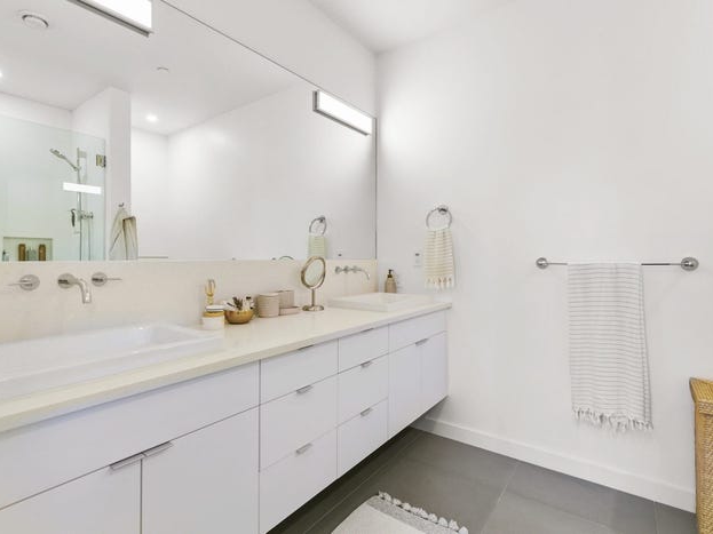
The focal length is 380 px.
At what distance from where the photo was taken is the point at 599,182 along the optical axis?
199 cm

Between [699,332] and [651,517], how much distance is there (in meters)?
0.86

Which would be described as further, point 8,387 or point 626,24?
point 626,24

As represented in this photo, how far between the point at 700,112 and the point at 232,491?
96.5 inches

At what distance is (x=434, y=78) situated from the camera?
2.50m

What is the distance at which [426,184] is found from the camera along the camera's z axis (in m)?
2.54

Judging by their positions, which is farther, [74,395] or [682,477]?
[682,477]

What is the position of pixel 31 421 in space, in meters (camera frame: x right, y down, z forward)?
(-0.65, 0.31, 0.72)

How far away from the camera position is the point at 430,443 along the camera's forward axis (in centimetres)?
240

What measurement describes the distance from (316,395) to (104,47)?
1.50 meters

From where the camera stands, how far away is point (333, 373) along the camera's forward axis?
5.04 ft

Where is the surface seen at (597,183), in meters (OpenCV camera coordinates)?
(1.23, -0.43, 2.00)

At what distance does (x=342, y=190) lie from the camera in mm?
2533

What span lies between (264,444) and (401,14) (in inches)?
96.1

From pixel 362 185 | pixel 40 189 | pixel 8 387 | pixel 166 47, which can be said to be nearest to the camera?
pixel 8 387

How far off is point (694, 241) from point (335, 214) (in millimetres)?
1815

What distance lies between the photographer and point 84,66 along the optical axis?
4.19 ft

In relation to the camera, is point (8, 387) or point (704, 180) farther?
point (704, 180)

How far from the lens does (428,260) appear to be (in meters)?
2.43

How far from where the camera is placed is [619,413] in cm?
192

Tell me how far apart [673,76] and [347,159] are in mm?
1705

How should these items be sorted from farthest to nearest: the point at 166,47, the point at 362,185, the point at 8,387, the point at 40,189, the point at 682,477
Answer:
the point at 362,185
the point at 682,477
the point at 166,47
the point at 40,189
the point at 8,387

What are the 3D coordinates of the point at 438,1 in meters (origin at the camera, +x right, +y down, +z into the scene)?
(0.47, -1.53, 2.20)
